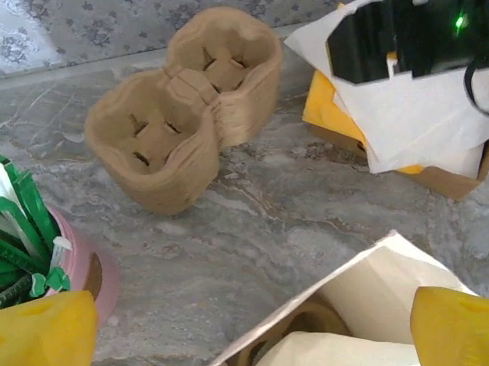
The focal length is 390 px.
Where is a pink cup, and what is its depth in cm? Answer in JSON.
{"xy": [99, 279], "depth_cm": 36.0}
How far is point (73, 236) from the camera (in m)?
0.31
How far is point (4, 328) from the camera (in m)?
0.07
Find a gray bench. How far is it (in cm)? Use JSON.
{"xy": [272, 212], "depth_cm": 47.0}
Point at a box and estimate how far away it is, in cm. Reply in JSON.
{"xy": [452, 182], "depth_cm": 45.2}
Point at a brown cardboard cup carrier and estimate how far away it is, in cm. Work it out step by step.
Location: (181, 113)
Opposite edges: (115, 178), (277, 37)
Size in pixels = √((277 − 115)² + (178 − 37)²) = 215 px
Real size ≈ 21.3 cm
Depth = focal length × real size ÷ size in pixels = 390 × 21.3 ÷ 215 = 38.6 cm
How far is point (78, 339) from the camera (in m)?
0.09
